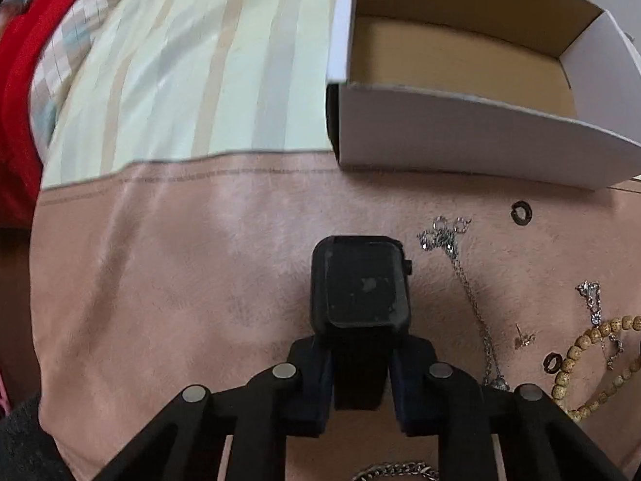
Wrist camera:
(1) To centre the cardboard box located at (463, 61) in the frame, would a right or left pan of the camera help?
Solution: right
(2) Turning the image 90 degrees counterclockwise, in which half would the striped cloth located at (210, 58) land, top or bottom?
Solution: bottom
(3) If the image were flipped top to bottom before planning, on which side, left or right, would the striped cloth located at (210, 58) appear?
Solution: left
